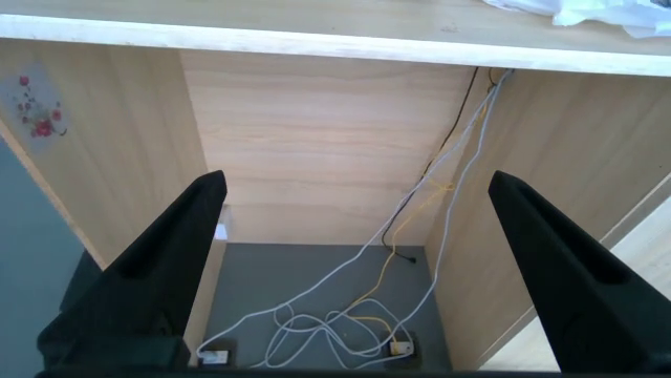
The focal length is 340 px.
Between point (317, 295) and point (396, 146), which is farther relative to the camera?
point (317, 295)

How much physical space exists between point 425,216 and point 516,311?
1.556ft

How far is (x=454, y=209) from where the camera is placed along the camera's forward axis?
1.05 metres

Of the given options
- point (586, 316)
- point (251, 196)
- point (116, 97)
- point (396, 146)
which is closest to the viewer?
point (586, 316)

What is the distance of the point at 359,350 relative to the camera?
3.519ft

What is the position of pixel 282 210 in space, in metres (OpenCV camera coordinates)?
(-0.179, 0.033, 1.159)

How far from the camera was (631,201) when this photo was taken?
508 millimetres

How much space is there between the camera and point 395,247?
1.29 metres

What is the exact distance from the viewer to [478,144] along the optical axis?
911 millimetres

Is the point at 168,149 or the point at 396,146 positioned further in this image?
the point at 396,146

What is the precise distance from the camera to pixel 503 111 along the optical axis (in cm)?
80.2

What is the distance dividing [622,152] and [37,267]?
5.346 ft

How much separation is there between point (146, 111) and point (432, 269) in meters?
0.99

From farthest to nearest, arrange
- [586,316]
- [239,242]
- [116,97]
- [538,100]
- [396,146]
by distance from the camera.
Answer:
1. [239,242]
2. [396,146]
3. [538,100]
4. [116,97]
5. [586,316]

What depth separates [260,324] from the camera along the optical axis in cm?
109.3

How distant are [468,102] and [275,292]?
2.686ft

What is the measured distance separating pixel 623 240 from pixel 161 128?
0.86m

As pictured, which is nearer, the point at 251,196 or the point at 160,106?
the point at 160,106

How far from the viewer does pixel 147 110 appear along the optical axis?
653 millimetres

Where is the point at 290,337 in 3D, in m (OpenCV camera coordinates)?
(-0.141, 0.422, 1.079)

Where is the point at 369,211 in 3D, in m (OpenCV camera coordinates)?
(0.111, 0.037, 1.171)

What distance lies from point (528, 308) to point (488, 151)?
37.3 cm

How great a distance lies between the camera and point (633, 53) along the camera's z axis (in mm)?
305
